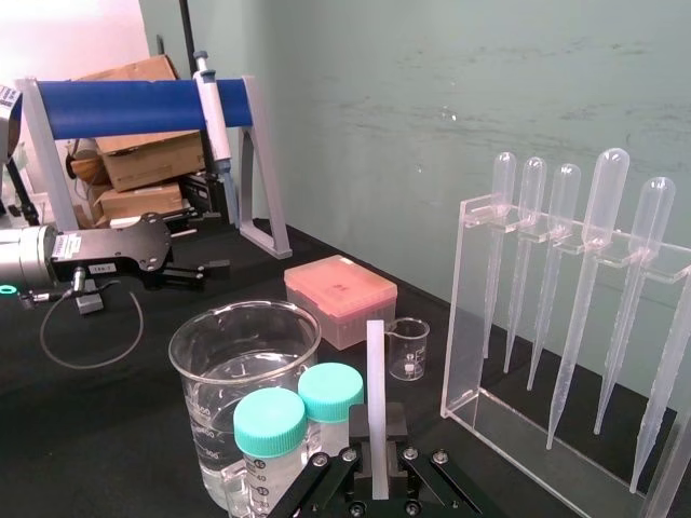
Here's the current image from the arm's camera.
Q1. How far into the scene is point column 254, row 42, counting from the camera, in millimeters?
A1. Depth: 1341 millimeters.

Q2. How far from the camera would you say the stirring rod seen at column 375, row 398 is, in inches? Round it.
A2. That's 6 inches.

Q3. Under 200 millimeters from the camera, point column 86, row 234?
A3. no

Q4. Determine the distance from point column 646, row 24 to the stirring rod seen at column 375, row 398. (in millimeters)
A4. My estimate is 620 millimeters.

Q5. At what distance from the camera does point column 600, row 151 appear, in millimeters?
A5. About 604 millimeters from the camera.

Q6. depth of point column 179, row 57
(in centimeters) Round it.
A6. About 194 centimeters from the camera.

